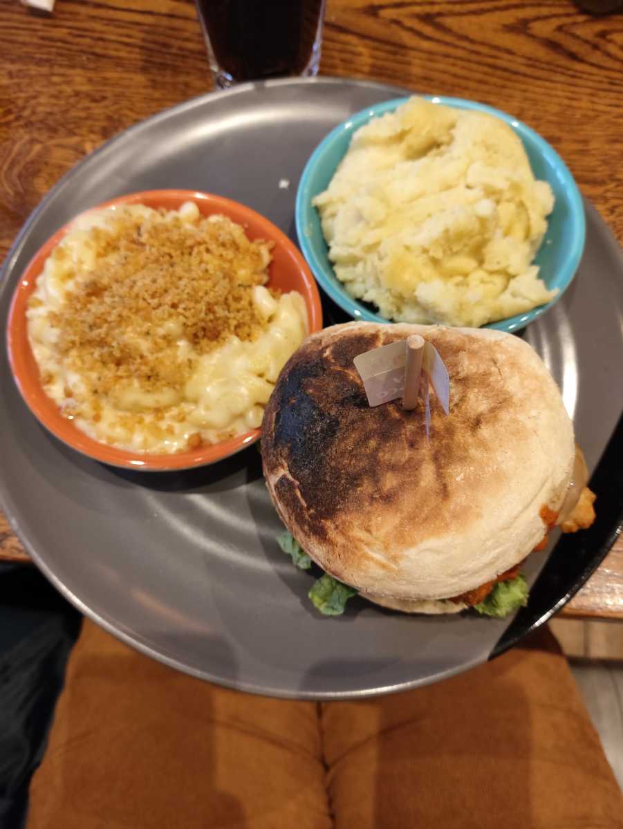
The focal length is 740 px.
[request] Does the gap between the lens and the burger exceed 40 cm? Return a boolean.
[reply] false
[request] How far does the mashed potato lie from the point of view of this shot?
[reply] 28.5 cm
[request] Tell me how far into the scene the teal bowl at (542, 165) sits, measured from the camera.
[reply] 31.4 cm
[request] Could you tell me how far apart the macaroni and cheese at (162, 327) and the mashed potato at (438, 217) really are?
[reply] 11.6 cm
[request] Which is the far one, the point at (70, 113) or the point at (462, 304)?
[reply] the point at (70, 113)
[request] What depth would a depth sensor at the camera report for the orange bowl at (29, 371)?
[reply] 30.3 cm
